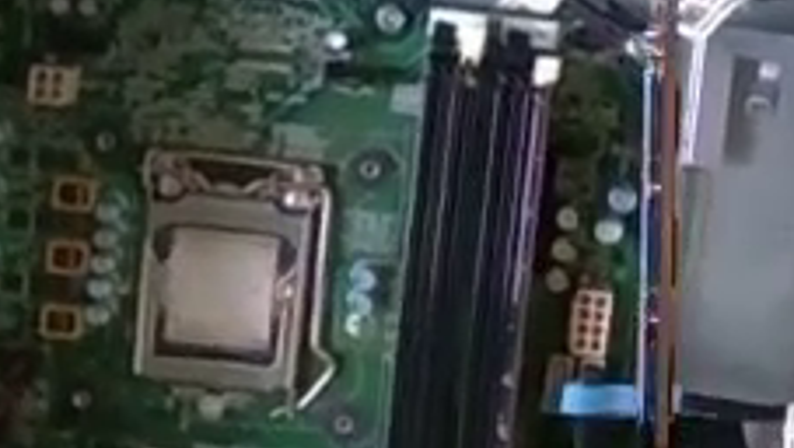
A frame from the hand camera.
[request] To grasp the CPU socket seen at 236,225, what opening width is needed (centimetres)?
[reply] 5.0 centimetres, roughly.
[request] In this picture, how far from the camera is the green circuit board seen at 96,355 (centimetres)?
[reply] 39.6 centimetres, roughly.
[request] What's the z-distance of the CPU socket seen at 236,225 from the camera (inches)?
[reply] It's roughly 15.4 inches from the lens.
